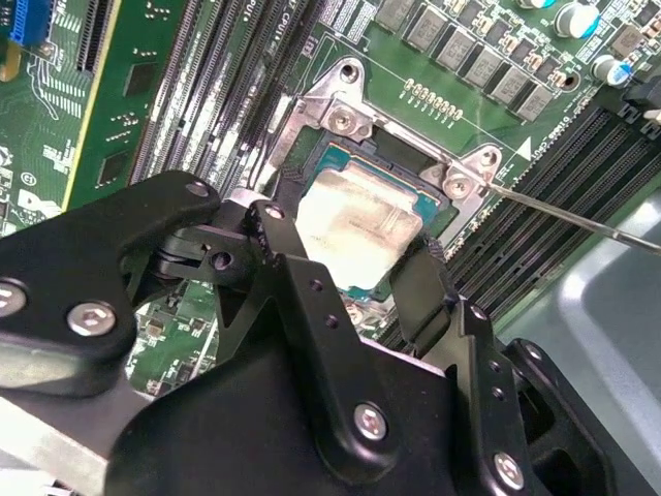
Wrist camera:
> Tell me the distance between the camera and pixel (x=368, y=26). Answer in metres. Roughly is fine.
roughly 0.12 meters
> What's the camera depth reading for pixel (x=435, y=317) in metres? Roughly is fine.
roughly 0.12 meters
> Depth to pixel (x=502, y=223), please. Answer in metres. Roughly is fine.
roughly 0.15 meters
> does pixel (x=228, y=292) exceed 0.2 meters in distance from the camera
(yes/no)
no
